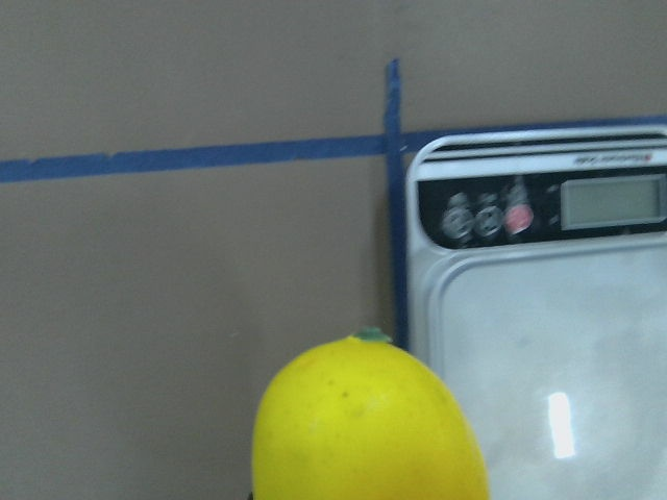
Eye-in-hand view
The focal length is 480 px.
range to the spot at column 257, row 255 - 25cm
range to the spot at column 289, row 136 - 25cm
range to the mango at column 367, row 427 - 12cm
range to the spot at column 41, row 459 - 25cm
range to the spot at column 29, row 254 - 24cm
